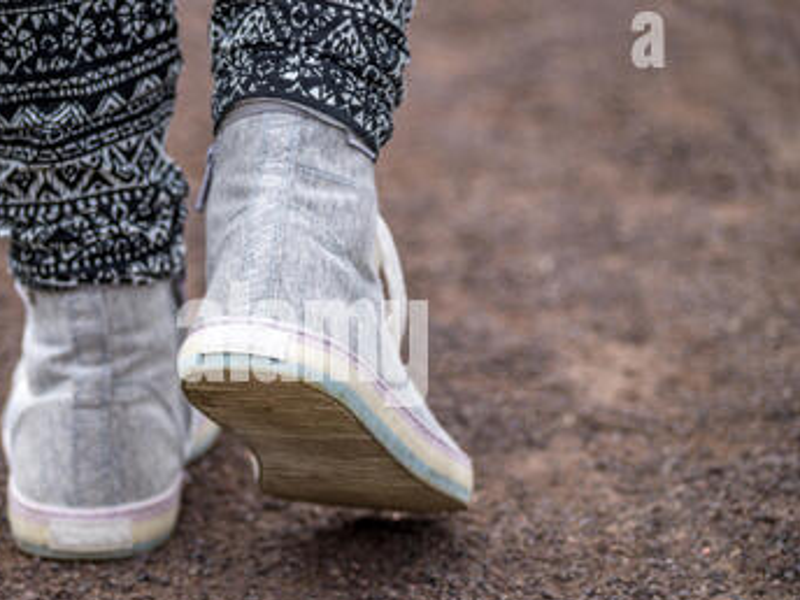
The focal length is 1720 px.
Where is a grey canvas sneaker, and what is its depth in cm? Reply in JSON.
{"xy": [310, 324], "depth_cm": 84.1}
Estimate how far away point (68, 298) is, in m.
0.945
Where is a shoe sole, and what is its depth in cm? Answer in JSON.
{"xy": [319, 424], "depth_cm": 85.0}
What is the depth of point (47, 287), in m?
0.942
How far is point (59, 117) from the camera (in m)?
0.874
